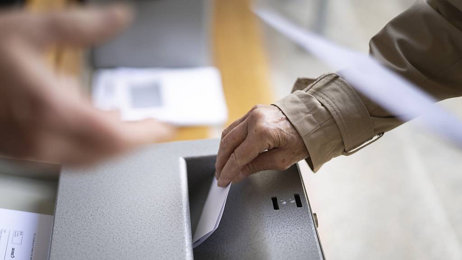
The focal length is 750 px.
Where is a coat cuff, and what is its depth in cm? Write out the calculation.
Location: (327, 117)
Edge pixels: (295, 82), (353, 149)
Size in the image = √((353 - 295)² + (149 - 82)²) = 89 px
Physical size ≈ 12.5 cm
Distance = focal length × physical size / size in the image = 750 × 12.5 / 89 = 105.3 cm
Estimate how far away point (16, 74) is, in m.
0.693
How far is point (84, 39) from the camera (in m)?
0.720
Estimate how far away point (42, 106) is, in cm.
70.1
